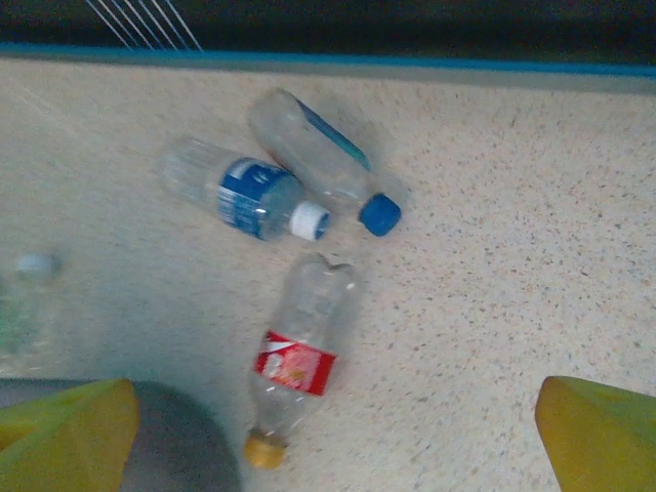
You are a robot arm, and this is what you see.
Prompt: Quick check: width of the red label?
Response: The red label: about 0.03 m.

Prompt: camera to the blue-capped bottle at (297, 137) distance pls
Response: Somewhere near 0.34 m.

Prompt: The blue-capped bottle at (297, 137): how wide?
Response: 0.05 m, roughly.

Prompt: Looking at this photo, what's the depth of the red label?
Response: That's 0.28 m.

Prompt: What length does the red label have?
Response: Best guess, 0.05 m.

